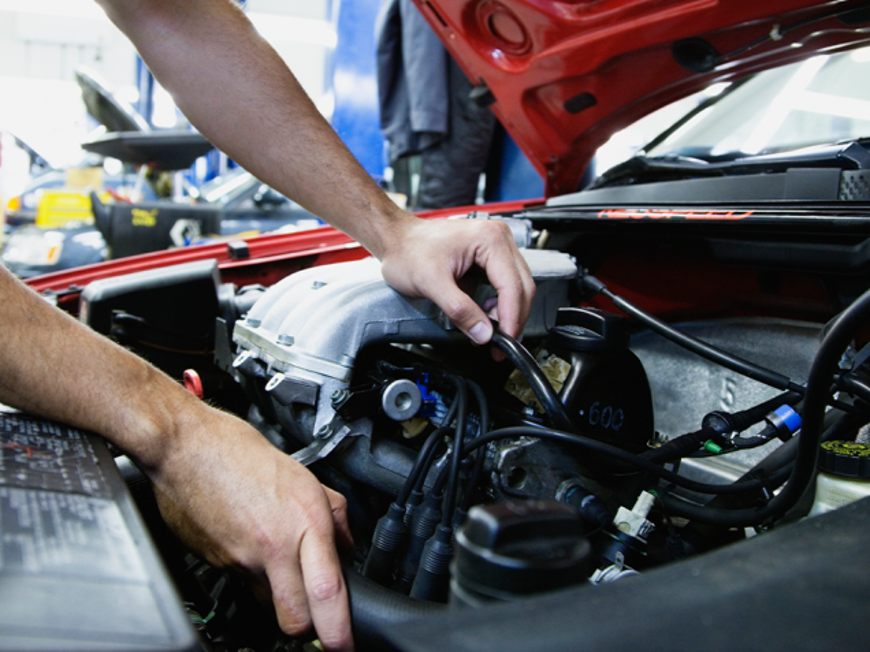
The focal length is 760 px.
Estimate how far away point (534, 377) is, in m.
0.849
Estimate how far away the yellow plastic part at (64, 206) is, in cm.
469.1
